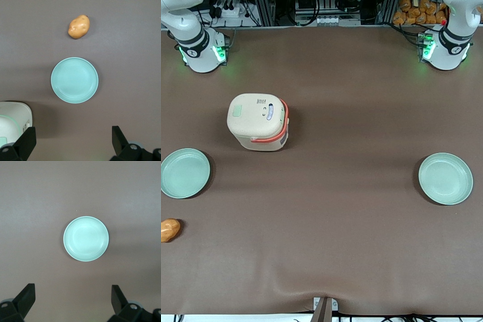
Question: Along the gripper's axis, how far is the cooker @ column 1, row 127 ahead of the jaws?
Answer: 9.9 inches

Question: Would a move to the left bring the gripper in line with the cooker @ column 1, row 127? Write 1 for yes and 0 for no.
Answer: 1

